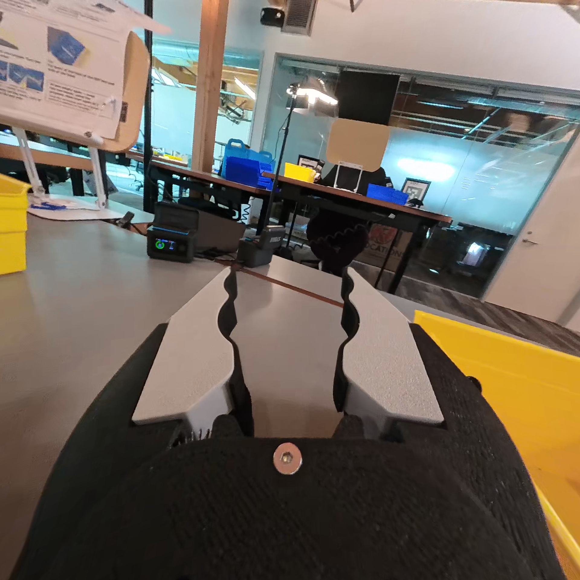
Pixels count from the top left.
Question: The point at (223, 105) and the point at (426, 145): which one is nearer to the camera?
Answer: The point at (426, 145)

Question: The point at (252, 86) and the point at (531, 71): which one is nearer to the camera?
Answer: The point at (531, 71)

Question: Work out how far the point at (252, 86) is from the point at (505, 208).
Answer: 3.92 metres

